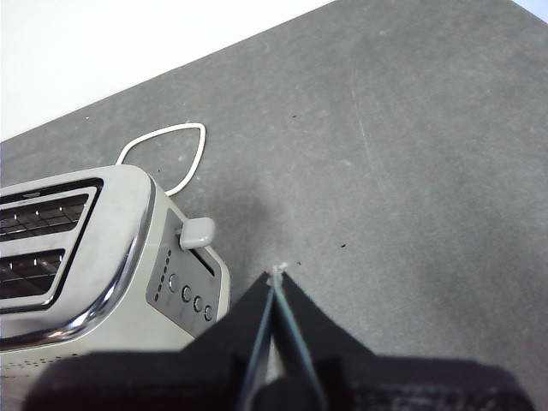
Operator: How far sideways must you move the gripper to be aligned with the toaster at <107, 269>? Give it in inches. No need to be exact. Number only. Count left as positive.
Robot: +5
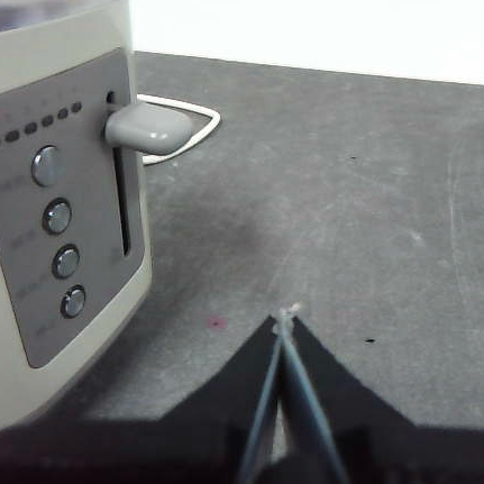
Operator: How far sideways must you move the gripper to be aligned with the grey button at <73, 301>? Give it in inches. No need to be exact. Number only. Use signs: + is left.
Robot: +3
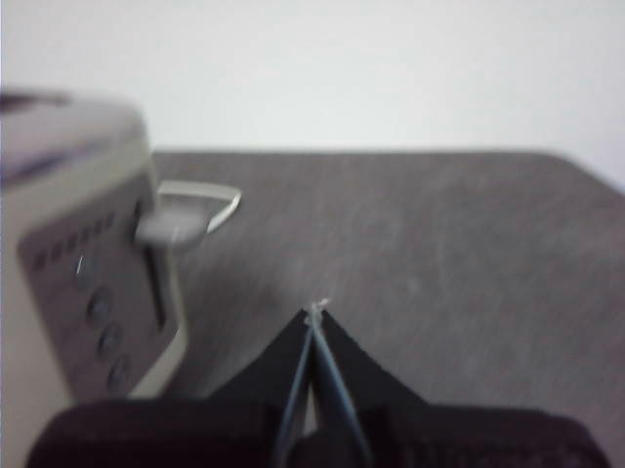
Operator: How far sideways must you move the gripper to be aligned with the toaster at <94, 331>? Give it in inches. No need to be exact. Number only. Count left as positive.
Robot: +4
